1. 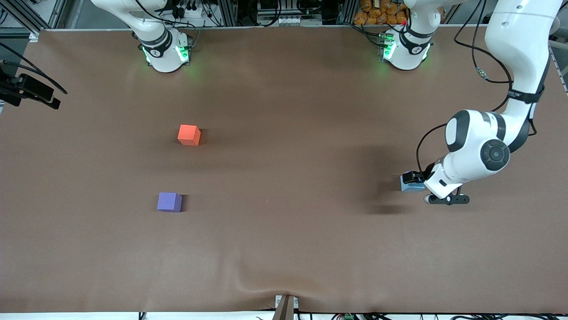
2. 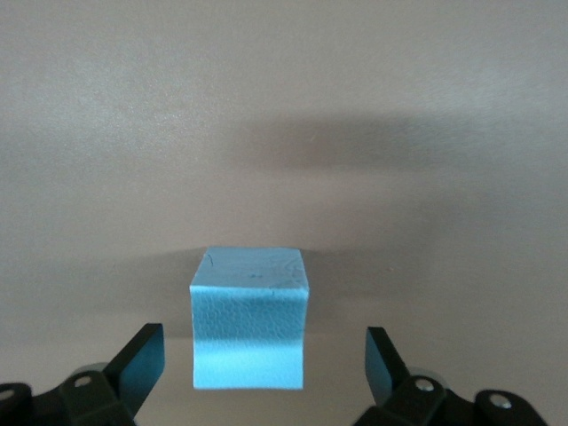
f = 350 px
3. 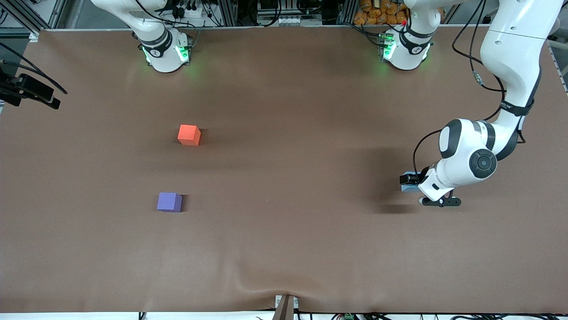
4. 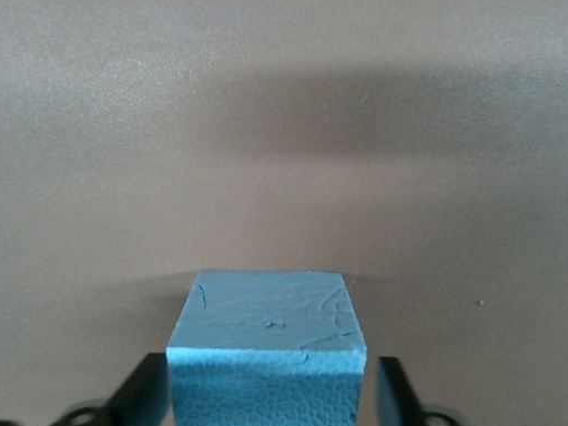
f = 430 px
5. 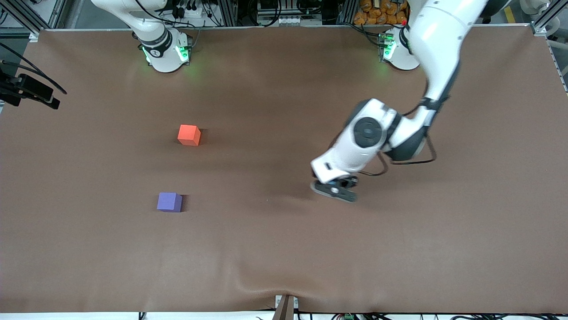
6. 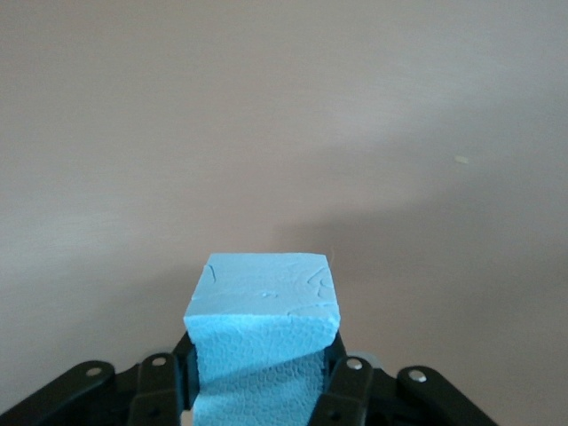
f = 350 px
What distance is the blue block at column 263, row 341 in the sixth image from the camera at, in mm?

130

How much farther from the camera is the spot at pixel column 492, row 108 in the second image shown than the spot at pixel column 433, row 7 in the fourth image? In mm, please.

58

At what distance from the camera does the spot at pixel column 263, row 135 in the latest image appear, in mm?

278

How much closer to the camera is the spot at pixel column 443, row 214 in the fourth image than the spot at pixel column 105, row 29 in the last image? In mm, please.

88

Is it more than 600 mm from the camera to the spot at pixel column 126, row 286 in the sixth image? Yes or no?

No

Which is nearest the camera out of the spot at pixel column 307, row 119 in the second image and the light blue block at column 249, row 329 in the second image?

light blue block at column 249, row 329 in the second image

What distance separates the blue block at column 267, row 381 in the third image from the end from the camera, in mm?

122

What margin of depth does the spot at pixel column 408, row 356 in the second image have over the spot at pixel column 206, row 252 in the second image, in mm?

41

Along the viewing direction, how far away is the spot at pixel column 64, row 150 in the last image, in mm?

265

